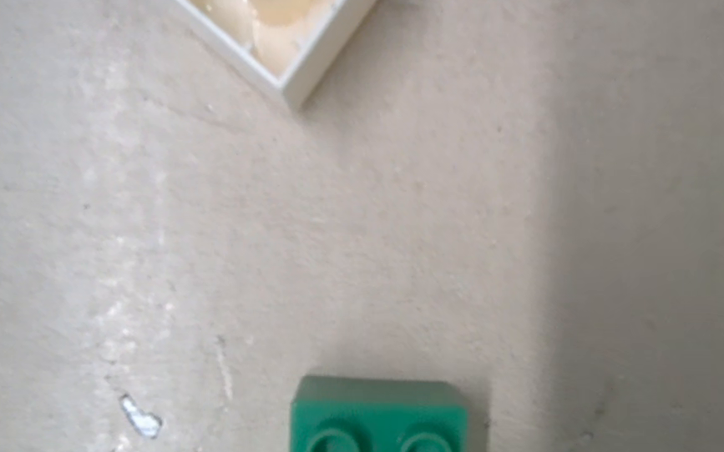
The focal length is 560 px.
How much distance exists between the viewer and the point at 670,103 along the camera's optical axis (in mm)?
119

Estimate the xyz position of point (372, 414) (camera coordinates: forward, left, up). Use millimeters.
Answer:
(95, -2, -31)

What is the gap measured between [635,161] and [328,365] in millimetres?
75

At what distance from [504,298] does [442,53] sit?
48 millimetres

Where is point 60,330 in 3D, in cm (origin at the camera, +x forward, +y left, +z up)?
(11.4, 6.1, -2.0)

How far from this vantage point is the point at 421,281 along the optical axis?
0.380 ft

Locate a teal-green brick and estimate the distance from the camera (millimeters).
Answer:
(378, 444), 94 millimeters

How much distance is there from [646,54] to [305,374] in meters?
0.09

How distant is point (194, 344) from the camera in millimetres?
114

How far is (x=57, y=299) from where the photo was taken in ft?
0.37

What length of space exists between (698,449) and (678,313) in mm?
29

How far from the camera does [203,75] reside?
117 mm

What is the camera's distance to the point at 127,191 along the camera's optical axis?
0.12 m

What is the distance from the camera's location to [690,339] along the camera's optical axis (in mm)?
117

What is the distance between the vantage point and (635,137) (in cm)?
11.8
